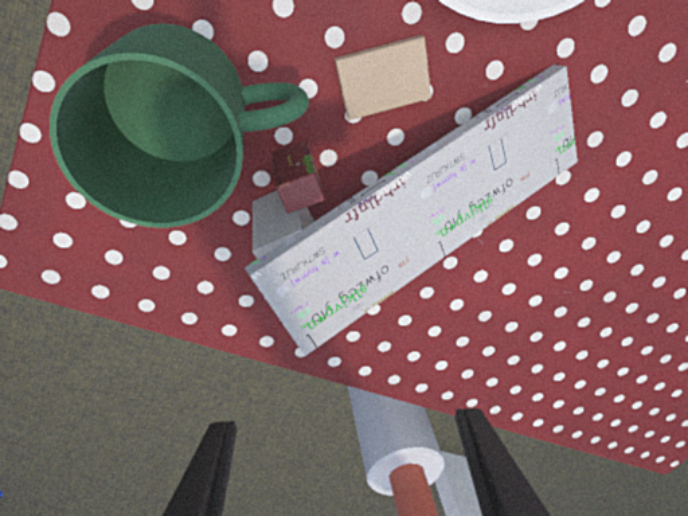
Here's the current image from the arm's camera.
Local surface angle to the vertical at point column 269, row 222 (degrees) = 0
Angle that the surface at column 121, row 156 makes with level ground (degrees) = 90
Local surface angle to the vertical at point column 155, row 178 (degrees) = 0
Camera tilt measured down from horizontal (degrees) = 55
